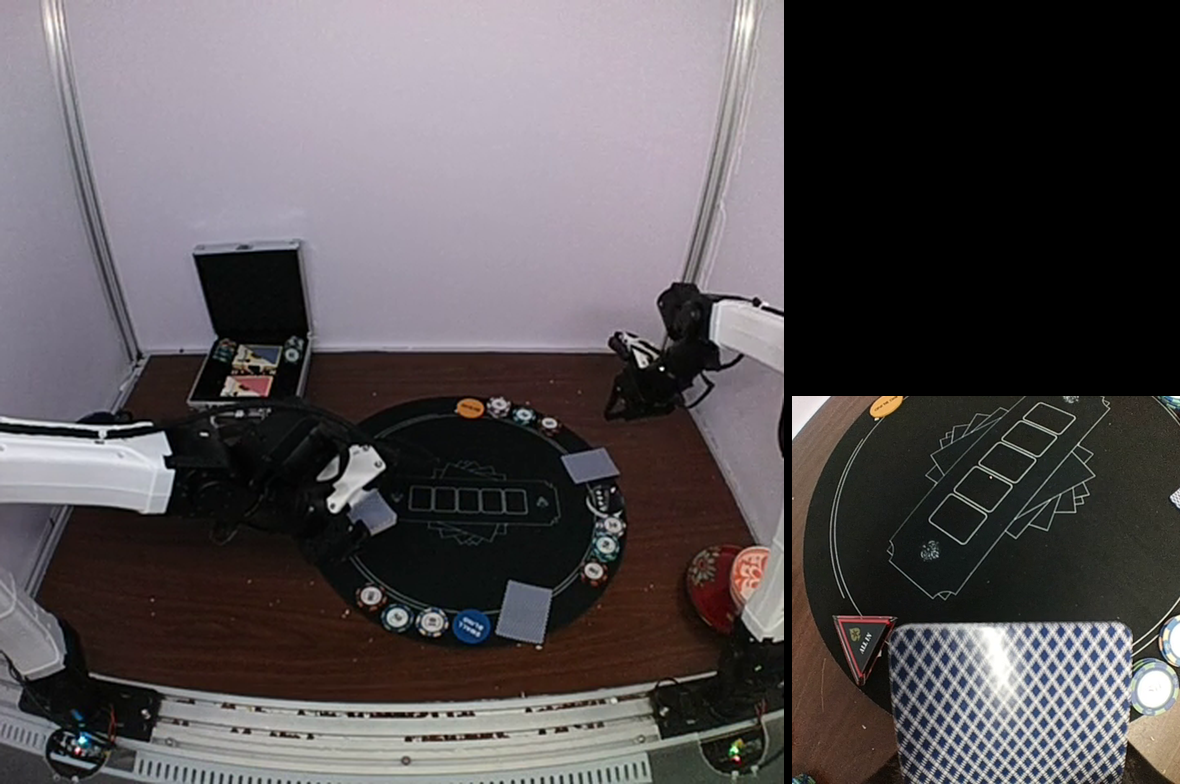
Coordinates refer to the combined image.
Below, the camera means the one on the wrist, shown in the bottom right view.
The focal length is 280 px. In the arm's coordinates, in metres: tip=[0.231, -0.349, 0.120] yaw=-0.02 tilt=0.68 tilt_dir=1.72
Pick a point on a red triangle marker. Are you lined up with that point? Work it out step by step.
Red triangle marker: pixel (862, 642)
Where the gripper would land if lowered vertically: (1017, 737)
Offset right in the picture ≈ -0.148 m
Offset up in the picture ≈ 0.038 m
Picture right, in the arm's axes = (cos(yaw), sin(yaw)) = (cos(-0.02), sin(-0.02)) = (1.000, -0.020)
Picture up, in the arm's axes = (-sin(yaw), cos(yaw)) = (0.020, 1.000)
Move = offset right × picture right + offset up × picture up = -0.148 × (1.000, -0.020) + 0.038 × (0.020, 1.000) = (-0.147, 0.041) m
New position = tip + move = (0.231, -0.349) + (-0.147, 0.041) = (0.084, -0.308) m
Length of the move = √((-0.147)² + 0.041²) = 0.153 m
Lined up (within 0.02 m)? 0.153 ≥ 0.02, so no
